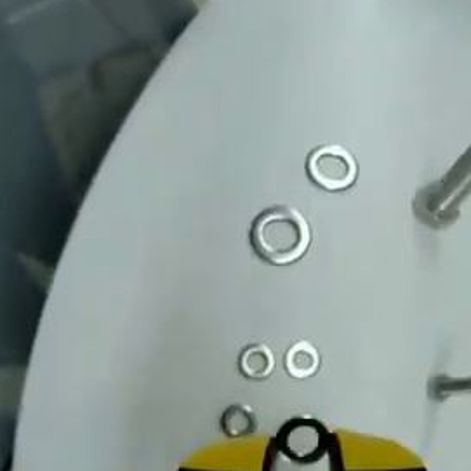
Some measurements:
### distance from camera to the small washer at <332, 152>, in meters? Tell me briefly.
The camera is separated from the small washer at <332, 152> by 0.240m.

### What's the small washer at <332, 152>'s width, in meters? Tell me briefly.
The breadth of the small washer at <332, 152> is about 0.034m.

